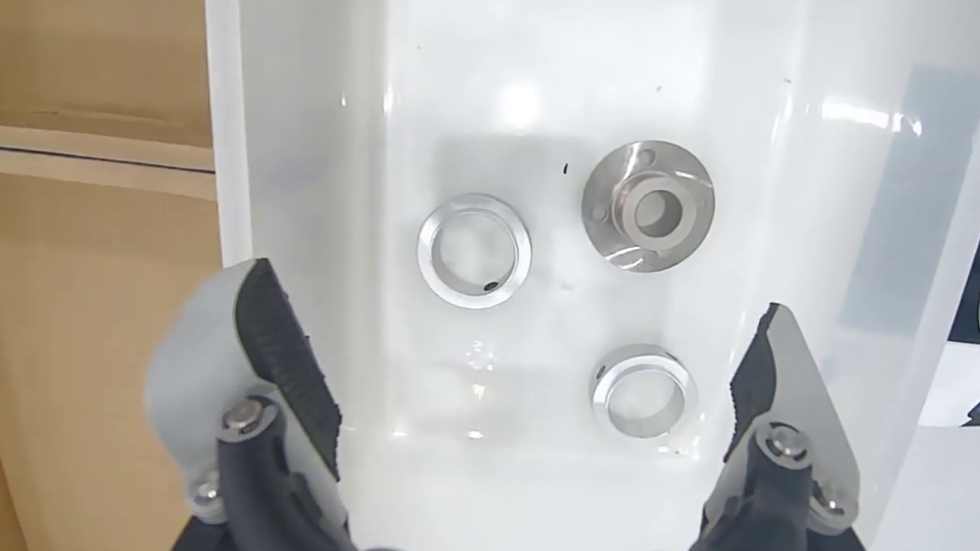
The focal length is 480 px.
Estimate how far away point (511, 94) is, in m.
0.200
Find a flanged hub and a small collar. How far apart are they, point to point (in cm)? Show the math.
Flanged hub: at (647, 221), depth ≈ 19.3 cm
Small collar: at (642, 390), depth ≈ 23.0 cm
Offset across the image ≈ 7.7 cm
Depth offset = 23.0 − 19.3 = 3.7 cm
Straight-line distance = √(offset across the image² + depth offset²) = √(7.7² + 3.7²) = 8.5 cm
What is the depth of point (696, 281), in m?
0.222
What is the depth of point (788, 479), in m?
0.075
